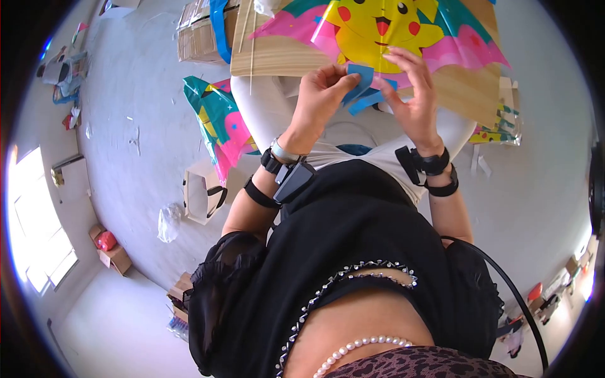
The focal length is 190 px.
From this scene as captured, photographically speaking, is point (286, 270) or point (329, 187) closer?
point (286, 270)

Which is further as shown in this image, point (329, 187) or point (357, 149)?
point (357, 149)

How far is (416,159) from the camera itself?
0.968ft

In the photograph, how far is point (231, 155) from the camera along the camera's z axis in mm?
778

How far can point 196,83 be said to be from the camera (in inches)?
25.21

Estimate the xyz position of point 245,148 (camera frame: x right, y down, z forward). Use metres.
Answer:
(-0.259, -0.174, 0.754)

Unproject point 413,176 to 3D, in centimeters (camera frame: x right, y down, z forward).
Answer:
(19.0, -2.7, 31.6)

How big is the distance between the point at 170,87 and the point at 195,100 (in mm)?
689

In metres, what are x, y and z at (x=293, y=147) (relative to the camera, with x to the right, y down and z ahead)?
(-0.022, -0.062, 0.271)

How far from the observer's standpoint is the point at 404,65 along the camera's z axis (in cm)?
19.8

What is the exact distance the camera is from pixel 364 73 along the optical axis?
9.70 inches

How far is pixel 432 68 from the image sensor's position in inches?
13.25

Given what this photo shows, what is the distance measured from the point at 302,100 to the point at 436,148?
22.1 centimetres

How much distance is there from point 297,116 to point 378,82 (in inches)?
5.06

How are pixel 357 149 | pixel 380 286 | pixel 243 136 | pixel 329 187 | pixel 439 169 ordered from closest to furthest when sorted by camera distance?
pixel 380 286 < pixel 439 169 < pixel 329 187 < pixel 357 149 < pixel 243 136

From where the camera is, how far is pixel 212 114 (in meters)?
0.70

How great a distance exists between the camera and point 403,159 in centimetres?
31.7

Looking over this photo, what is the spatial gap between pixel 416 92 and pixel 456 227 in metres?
0.26

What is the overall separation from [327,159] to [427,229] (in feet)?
0.95

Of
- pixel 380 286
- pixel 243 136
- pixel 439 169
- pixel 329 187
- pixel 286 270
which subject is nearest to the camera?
pixel 380 286

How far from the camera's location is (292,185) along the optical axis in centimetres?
27.5

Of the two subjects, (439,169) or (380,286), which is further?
(439,169)

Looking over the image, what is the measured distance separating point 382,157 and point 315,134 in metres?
0.30
